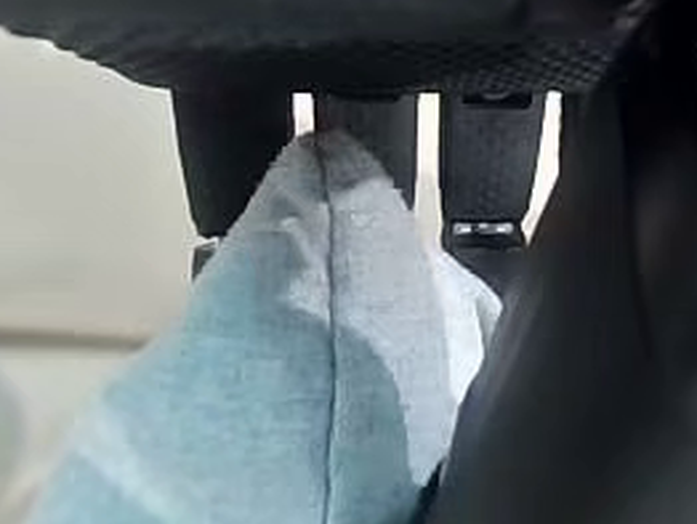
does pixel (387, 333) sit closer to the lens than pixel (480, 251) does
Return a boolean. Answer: true
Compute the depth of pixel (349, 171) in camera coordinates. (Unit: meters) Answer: roughly 0.098 meters
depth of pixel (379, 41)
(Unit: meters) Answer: roughly 0.080 meters
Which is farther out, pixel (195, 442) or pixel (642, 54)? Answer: pixel (195, 442)
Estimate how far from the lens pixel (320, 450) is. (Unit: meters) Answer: roughly 0.083 meters
